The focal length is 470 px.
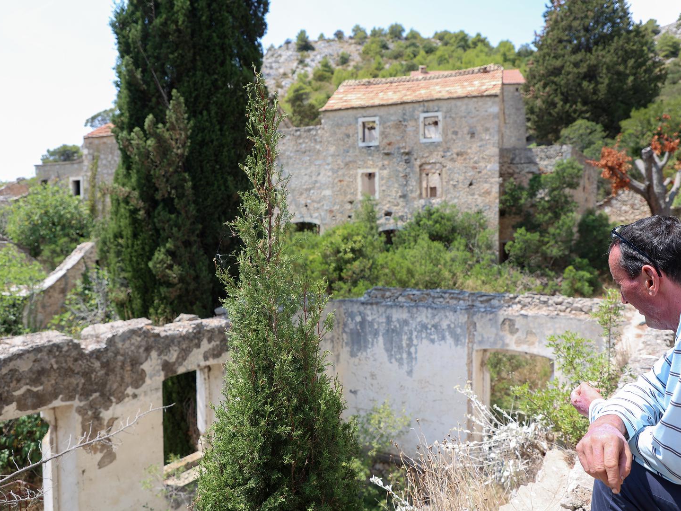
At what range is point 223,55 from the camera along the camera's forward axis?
995 cm

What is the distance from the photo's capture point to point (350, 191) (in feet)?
56.6

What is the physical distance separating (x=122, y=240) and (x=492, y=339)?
757 centimetres

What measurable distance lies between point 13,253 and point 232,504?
42.0ft

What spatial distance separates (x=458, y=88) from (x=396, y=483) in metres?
12.9

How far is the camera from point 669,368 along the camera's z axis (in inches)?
72.0

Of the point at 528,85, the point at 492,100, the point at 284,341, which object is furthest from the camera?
the point at 528,85

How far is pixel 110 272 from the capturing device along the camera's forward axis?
11402 millimetres

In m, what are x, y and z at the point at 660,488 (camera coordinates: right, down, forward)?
(1.15, 0.84, 1.65)

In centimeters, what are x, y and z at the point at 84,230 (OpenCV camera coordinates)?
(-918, -89, 1717)

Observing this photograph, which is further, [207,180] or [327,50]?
[327,50]

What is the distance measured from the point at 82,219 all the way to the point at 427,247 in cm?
1244

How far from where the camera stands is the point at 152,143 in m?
9.30

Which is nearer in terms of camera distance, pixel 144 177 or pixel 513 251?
pixel 144 177

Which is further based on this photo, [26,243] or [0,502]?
[26,243]

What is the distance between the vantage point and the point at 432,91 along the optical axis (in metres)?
16.0

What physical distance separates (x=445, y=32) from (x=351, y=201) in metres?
56.7

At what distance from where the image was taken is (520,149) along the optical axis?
54.6 feet

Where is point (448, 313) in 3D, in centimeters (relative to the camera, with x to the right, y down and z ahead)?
(189, 102, 812)

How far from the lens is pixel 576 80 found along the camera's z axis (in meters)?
26.0

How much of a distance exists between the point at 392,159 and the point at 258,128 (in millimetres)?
13586

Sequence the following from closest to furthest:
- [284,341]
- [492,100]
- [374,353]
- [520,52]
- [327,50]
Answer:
1. [284,341]
2. [374,353]
3. [492,100]
4. [520,52]
5. [327,50]

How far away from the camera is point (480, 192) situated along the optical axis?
15.6 meters
